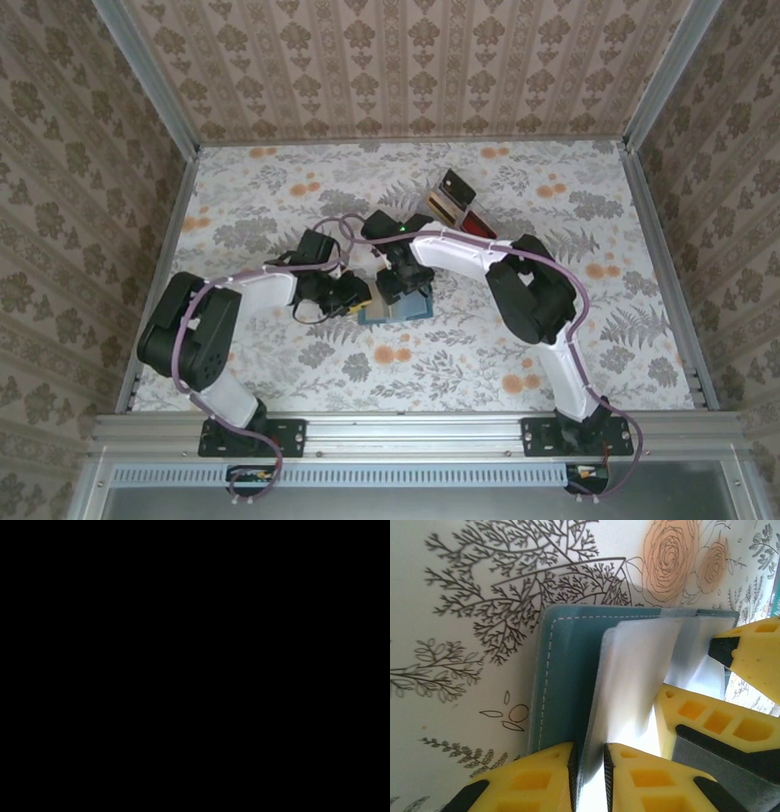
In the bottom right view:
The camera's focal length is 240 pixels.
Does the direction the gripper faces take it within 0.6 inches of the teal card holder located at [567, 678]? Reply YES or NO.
NO
